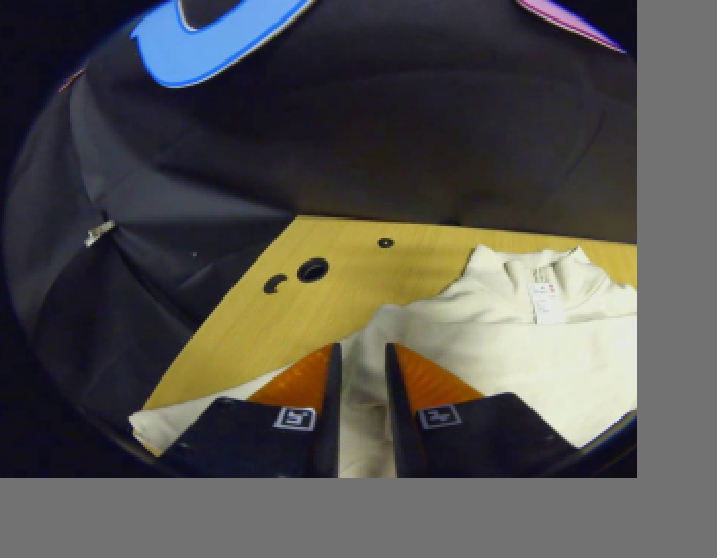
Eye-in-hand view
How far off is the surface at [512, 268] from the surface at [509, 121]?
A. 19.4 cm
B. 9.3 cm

A.

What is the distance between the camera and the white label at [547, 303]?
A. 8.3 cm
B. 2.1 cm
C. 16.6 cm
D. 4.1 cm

C.

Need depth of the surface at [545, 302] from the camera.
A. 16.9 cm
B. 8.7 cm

A.

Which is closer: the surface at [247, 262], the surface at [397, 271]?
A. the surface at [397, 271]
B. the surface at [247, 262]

A.

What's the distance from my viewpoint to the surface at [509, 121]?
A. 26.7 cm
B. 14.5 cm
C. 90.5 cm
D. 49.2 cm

B.

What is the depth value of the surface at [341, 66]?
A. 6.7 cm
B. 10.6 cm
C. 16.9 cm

C.

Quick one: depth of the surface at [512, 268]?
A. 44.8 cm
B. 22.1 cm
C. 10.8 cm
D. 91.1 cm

B.

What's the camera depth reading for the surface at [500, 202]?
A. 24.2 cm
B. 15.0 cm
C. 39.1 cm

A.

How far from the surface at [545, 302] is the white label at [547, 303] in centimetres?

0.4 cm

